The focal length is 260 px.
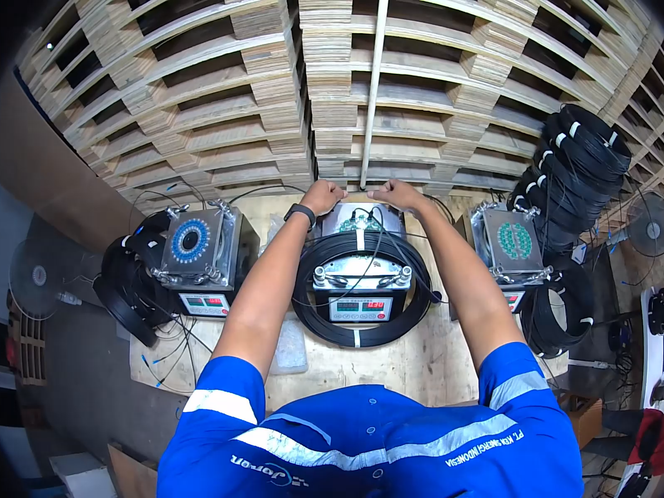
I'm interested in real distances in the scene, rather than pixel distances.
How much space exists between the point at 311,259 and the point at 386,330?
0.933 ft

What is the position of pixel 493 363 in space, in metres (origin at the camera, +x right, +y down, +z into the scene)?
(0.194, 0.137, 0.241)

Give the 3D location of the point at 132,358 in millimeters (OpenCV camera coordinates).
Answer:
(-829, 428, 738)

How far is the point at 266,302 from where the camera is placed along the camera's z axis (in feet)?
1.11

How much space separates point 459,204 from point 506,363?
78.0cm

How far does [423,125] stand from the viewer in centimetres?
76.5

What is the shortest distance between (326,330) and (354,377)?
20.9 cm

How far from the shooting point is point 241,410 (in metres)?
0.22

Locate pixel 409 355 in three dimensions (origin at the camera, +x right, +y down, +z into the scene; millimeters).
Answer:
(234, 321, 704)

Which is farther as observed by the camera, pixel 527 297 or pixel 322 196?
pixel 527 297

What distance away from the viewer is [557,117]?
0.46m

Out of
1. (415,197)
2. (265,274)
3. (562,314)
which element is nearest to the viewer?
(265,274)

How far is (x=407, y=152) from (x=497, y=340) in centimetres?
78.5

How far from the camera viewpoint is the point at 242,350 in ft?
0.90

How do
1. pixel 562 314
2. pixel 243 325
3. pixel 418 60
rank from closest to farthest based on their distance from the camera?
pixel 243 325, pixel 418 60, pixel 562 314

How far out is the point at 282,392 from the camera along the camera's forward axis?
680 millimetres

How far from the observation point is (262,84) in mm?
600

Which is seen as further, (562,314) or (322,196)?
(562,314)

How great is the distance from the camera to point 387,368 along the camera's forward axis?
0.70m

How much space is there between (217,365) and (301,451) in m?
0.13

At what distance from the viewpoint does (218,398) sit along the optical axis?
0.22 meters

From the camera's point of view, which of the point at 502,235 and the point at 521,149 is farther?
the point at 521,149

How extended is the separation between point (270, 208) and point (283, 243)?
21.13 inches
